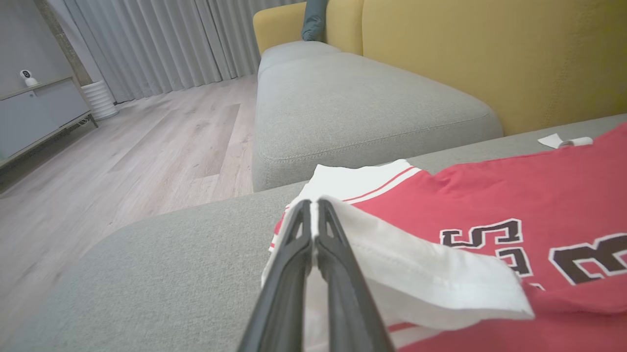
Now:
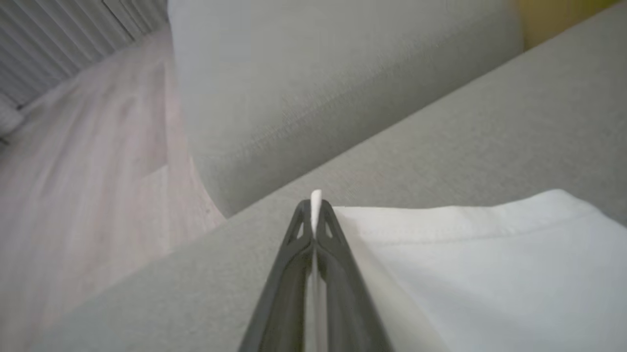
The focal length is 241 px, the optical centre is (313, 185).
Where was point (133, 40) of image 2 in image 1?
[221, 80]
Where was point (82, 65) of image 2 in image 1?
[176, 87]
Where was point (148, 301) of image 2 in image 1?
[219, 206]
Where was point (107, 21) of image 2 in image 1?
[208, 62]
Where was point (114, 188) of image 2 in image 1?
[172, 181]
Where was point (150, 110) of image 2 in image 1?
[218, 133]
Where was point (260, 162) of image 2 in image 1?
[296, 169]
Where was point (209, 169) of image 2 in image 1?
[263, 167]
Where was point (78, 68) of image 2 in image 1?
[172, 89]
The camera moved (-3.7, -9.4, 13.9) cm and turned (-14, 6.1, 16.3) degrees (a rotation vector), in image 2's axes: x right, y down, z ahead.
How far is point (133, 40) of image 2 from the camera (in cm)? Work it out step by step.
In image 1: (221, 80)
Lens distortion: too large to triangulate
Depth by eye: about 253.1 cm
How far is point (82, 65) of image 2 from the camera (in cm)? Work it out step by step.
In image 1: (176, 87)
Lens distortion: too large to triangulate
Depth by eye: about 246.9 cm
